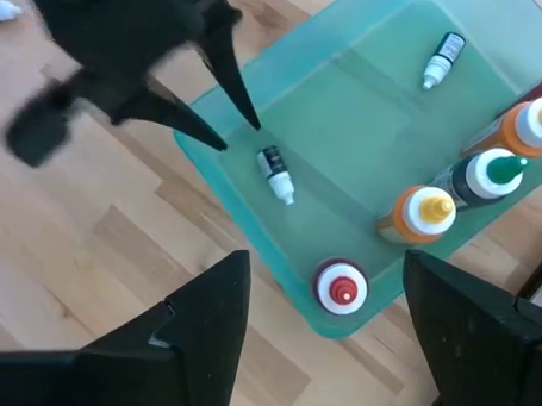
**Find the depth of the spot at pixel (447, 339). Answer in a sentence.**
In this image, the depth of the spot at pixel (447, 339) is roughly 3.3 in.

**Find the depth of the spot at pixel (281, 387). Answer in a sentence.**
In this image, the depth of the spot at pixel (281, 387) is roughly 12.0 in.

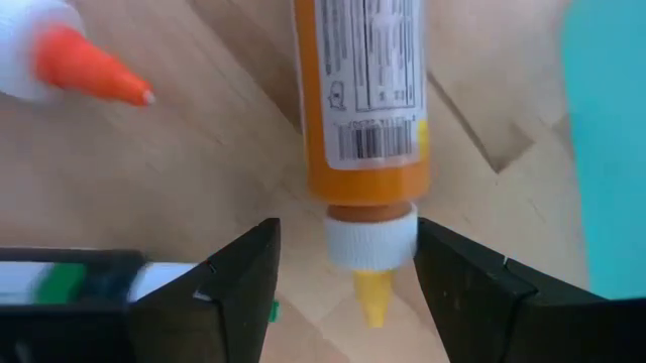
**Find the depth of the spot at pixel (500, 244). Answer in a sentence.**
In this image, the depth of the spot at pixel (500, 244) is roughly 4.9 in.

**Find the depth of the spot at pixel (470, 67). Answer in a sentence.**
In this image, the depth of the spot at pixel (470, 67) is roughly 4.3 in.

